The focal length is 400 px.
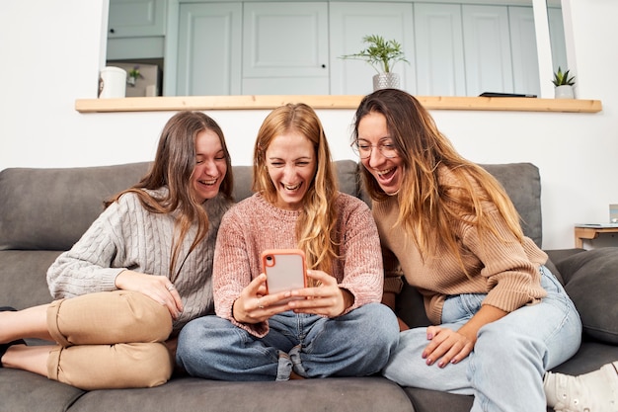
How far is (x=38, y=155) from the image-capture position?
5.18 feet

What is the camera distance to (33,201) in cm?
122

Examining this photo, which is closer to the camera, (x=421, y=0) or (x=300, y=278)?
(x=300, y=278)

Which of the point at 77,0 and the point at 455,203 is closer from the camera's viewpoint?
the point at 455,203

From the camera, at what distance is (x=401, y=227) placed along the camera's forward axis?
1.01 meters

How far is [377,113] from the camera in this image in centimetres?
98

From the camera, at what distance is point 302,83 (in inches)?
119

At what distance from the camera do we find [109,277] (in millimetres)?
880

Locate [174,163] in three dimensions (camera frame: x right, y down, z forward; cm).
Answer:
(-35, -11, 103)

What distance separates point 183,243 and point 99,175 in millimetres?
457

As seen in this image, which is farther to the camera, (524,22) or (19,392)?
(524,22)

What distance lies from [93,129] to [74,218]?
1.73 feet

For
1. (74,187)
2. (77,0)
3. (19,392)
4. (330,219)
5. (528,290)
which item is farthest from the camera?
(77,0)

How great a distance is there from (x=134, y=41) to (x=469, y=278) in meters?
2.81

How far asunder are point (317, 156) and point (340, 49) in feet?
7.56

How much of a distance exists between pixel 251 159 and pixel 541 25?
1417 millimetres

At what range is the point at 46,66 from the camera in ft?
5.33

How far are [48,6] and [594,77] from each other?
7.52 ft

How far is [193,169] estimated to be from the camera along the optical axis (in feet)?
3.37

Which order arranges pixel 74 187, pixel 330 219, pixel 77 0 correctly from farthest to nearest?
pixel 77 0 > pixel 74 187 > pixel 330 219

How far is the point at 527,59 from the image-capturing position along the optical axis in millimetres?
3145

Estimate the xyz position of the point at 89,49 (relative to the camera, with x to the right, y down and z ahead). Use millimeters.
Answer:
(-896, -636, 1634)

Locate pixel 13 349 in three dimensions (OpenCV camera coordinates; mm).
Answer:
(-611, 296, 828)
